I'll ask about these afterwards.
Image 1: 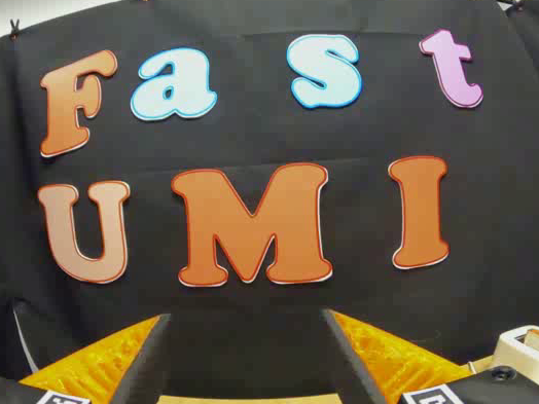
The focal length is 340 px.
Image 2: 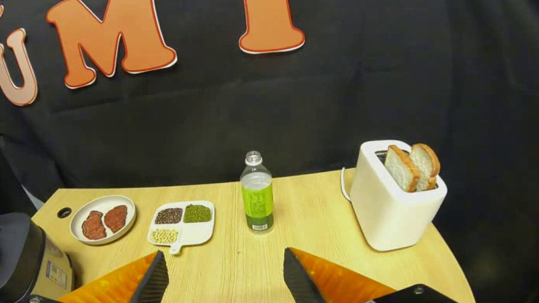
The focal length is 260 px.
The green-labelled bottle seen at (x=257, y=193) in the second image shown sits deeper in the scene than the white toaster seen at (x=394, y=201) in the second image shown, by 9.8 centimeters.
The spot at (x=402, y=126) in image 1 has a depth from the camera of 74.4 centimeters.
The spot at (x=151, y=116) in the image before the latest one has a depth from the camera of 78.9 centimeters.
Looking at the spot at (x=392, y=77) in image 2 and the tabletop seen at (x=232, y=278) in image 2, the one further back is the spot at (x=392, y=77) in image 2.
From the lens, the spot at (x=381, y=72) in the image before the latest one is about 76.5 centimeters away.
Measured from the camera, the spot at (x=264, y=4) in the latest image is 51.1 centimeters away.
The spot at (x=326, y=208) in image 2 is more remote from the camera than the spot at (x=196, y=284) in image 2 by 18.4 centimeters.
